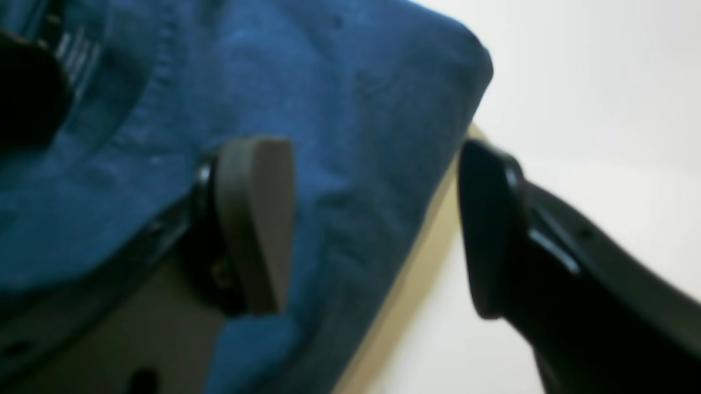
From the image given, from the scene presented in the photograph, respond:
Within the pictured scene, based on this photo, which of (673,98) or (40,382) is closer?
(40,382)

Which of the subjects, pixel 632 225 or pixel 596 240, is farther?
pixel 632 225

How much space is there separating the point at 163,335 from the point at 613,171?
0.23 metres

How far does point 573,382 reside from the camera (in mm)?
70

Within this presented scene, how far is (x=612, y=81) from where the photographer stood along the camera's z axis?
237 millimetres

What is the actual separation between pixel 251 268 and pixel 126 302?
0.084ft

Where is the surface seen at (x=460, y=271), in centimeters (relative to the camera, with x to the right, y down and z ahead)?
(5.4, 3.6, 20.2)

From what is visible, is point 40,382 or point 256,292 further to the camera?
point 256,292

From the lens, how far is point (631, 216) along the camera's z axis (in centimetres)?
21.0

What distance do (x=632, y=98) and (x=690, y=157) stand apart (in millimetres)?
45

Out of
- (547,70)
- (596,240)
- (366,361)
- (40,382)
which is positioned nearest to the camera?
(40,382)

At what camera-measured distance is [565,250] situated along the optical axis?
0.07m

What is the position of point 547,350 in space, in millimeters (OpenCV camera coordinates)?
(37, 29, 77)

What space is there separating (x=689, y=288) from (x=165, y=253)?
0.23 meters

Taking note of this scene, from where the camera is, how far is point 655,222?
8.21 inches

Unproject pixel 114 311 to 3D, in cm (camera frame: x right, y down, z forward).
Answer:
(-3.4, 1.7, 6.3)

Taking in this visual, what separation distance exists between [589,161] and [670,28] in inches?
4.53

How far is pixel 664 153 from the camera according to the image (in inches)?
8.74

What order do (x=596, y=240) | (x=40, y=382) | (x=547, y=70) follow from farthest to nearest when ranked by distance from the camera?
(x=547, y=70), (x=596, y=240), (x=40, y=382)

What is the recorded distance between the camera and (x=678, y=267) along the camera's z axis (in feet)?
0.66

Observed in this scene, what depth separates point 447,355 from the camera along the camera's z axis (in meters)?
0.19

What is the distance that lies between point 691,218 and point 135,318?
25.5cm

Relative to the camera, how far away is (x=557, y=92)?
0.769ft
